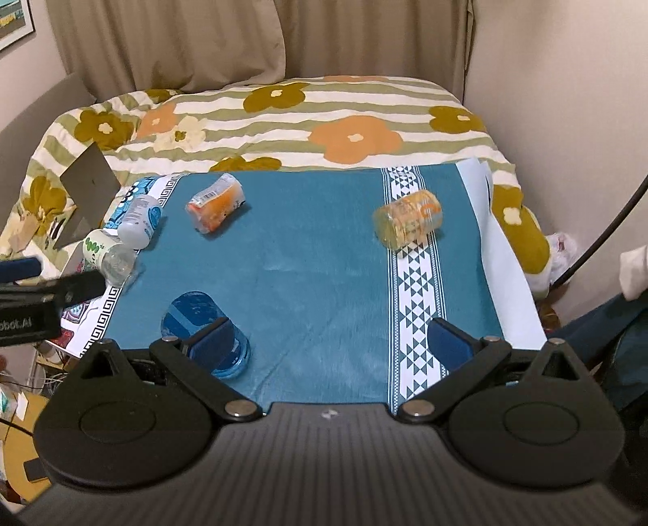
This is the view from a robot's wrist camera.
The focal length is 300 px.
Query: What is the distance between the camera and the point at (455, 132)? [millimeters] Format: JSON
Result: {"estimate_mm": 873}
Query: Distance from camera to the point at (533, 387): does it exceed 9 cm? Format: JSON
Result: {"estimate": false}
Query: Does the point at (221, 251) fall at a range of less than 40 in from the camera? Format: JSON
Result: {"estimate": true}
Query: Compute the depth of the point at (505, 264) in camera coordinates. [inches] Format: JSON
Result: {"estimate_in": 12.0}
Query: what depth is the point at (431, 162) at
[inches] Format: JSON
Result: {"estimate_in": 31.0}
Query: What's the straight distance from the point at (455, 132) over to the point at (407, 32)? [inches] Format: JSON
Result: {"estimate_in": 28.1}
